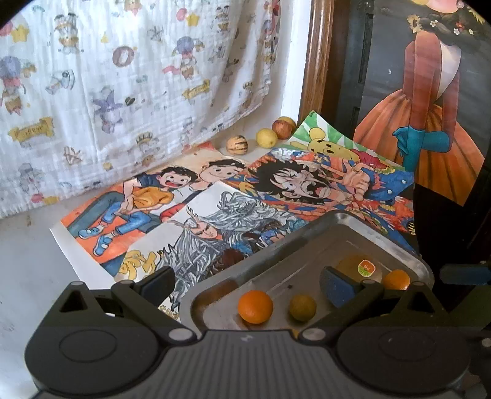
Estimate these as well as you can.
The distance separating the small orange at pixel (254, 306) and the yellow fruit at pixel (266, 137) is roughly 48 cm.
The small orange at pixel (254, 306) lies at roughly 20 cm from the camera.
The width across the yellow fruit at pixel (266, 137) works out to 6 cm.
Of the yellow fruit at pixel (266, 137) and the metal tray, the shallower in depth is the metal tray.
